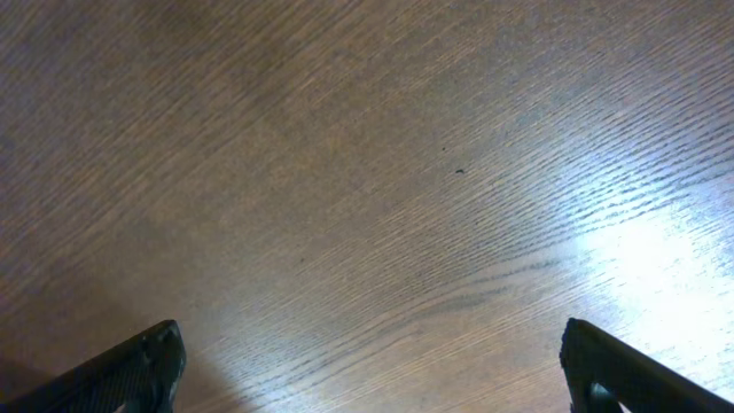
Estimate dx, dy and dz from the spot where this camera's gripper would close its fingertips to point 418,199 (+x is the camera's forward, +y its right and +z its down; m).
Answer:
(0.118, 0.031, -0.038)

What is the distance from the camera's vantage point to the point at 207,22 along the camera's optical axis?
184 millimetres

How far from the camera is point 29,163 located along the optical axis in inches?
8.59

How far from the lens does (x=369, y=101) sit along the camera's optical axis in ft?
0.64

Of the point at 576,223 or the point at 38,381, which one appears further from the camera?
the point at 38,381

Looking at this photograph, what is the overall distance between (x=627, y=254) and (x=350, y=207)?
166 mm

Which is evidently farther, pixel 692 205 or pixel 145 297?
pixel 145 297

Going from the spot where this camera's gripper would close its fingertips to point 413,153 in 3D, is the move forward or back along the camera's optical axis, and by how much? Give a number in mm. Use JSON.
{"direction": "forward", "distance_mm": 108}

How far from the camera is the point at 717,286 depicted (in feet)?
0.73

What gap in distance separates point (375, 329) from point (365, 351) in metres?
0.02

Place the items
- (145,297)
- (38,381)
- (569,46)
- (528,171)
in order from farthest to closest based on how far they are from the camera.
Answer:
(38,381), (145,297), (528,171), (569,46)

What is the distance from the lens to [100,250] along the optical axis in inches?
9.38

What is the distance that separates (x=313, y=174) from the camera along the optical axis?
0.21 metres

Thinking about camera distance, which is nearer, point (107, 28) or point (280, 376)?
point (107, 28)

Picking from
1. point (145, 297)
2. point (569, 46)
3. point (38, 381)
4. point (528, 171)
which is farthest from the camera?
point (38, 381)

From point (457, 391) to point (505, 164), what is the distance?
16.9cm

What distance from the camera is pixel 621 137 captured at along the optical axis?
0.633 ft

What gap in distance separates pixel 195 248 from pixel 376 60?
157 millimetres

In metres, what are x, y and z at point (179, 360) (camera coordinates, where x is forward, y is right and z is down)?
(0.096, -0.048, 0.041)

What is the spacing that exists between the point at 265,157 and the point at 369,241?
0.255 feet

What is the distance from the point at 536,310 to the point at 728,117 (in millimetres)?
143

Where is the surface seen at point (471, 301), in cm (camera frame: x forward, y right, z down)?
(23.6, 6.9, 6.1)

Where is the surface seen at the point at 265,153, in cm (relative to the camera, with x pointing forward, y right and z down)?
(20.7, -5.5, -2.9)

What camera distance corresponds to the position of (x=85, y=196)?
22.4 cm

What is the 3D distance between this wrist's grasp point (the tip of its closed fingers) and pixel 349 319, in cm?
15.8

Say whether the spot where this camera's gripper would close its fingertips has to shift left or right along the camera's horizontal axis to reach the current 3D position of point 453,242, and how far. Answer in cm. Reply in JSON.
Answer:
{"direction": "right", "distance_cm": 5.4}

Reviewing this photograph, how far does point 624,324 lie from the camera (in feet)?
0.78
